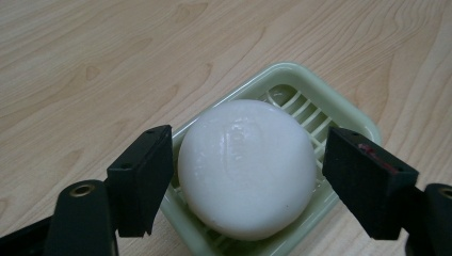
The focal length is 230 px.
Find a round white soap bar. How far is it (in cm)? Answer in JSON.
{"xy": [246, 163], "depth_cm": 10.1}
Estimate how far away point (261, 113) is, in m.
0.112
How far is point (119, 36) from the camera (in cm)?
20.6
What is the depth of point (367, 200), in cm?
7.3
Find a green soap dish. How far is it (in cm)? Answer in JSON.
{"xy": [285, 85], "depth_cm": 15.4}
